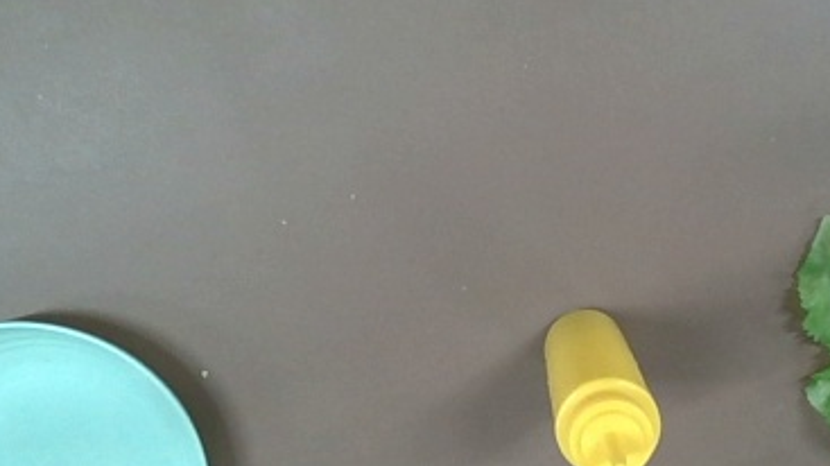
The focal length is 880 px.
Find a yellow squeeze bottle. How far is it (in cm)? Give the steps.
Position in the image: (607, 417)
Edges: (573, 463), (659, 429)
Span in the image = √((659 - 573)² + (463 - 429)²) = 92 px
True span ≈ 4.2 cm
Distance from the camera = focal length · true span / span in the image = 880 · 4.2 / 92 = 40.2 cm
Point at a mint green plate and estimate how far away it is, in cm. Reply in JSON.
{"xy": [35, 464], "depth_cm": 53.2}
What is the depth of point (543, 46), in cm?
49.1
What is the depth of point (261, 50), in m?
0.488
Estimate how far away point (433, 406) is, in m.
0.537
